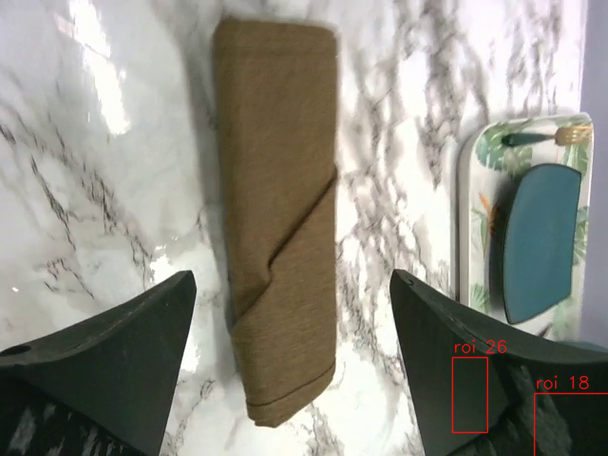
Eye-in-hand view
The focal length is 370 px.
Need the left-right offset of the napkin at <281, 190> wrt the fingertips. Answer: Left 9 mm
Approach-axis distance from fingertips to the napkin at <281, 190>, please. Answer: 83 mm
